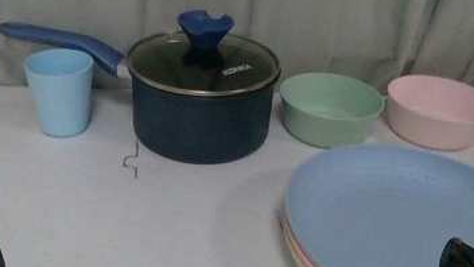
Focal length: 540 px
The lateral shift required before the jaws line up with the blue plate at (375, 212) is 0.19 m to the right.
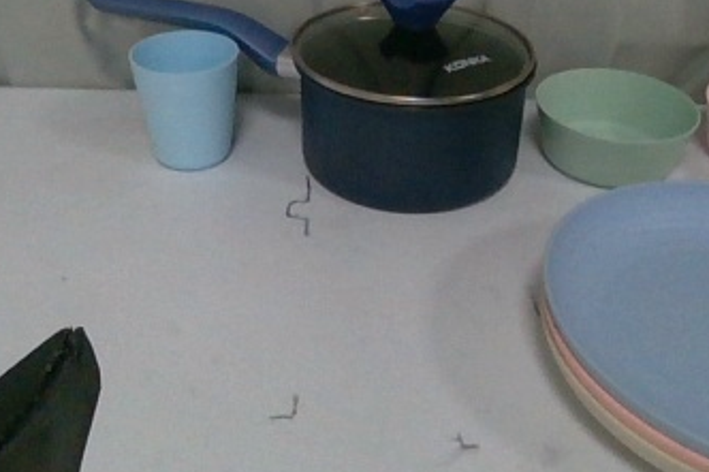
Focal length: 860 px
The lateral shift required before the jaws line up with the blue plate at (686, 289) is 0.19 m to the right.
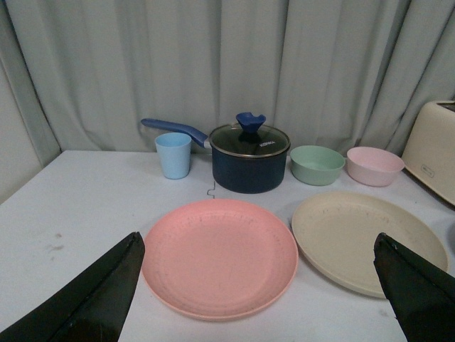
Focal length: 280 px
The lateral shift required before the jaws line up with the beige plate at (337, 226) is 0.18 m to the right.
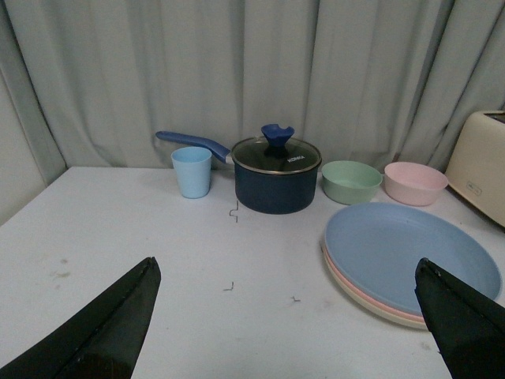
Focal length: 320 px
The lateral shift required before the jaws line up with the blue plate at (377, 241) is 0.19 m to the right.
